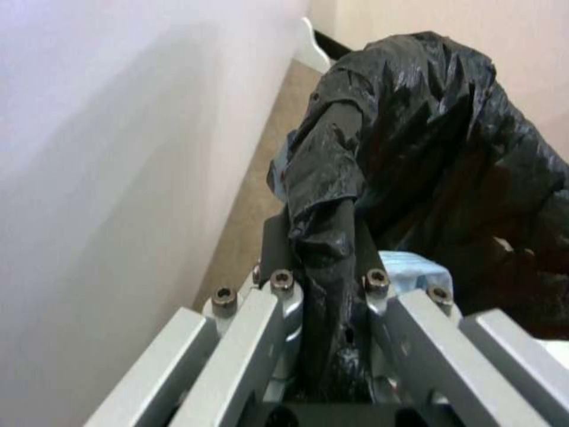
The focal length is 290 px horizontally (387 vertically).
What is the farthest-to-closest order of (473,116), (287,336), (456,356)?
(473,116), (287,336), (456,356)

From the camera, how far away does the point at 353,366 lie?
9.0 centimetres

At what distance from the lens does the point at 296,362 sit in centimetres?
9.7

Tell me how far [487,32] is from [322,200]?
1.109 meters

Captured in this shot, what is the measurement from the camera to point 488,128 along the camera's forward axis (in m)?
0.170

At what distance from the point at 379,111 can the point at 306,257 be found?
0.241 feet

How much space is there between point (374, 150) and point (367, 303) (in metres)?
0.079

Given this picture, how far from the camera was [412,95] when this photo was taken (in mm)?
146

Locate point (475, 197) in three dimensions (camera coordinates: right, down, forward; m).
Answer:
(0.127, -0.007, 0.191)

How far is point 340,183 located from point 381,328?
0.039 meters

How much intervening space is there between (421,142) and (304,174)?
0.300ft

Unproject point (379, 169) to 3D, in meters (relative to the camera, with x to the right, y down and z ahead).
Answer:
(0.055, -0.018, 0.168)

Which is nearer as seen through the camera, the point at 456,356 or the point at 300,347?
the point at 456,356

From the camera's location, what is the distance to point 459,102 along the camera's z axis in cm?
15.6

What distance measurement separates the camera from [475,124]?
16.7cm

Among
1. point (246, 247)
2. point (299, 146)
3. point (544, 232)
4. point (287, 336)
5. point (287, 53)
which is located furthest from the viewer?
point (287, 53)

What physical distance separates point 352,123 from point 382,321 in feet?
0.201

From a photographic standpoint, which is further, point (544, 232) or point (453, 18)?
point (453, 18)

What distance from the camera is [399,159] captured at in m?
0.169

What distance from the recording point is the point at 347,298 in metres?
0.092

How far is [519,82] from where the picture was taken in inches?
37.99

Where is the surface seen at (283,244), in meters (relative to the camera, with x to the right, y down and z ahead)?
(-0.001, 0.009, 0.112)
